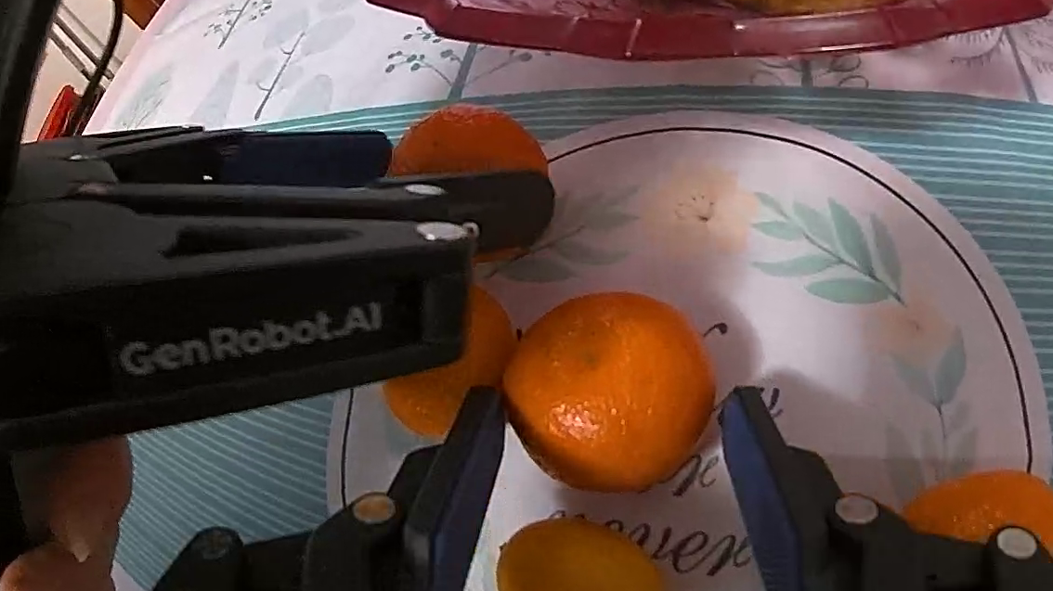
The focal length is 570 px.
A gripper closing on the large orange located at (610, 392) needs an opening of about 4.4 centimeters.
Seen from the camera, of the white floral plate located at (934, 263) and the large orange located at (610, 392) the further one is the white floral plate.
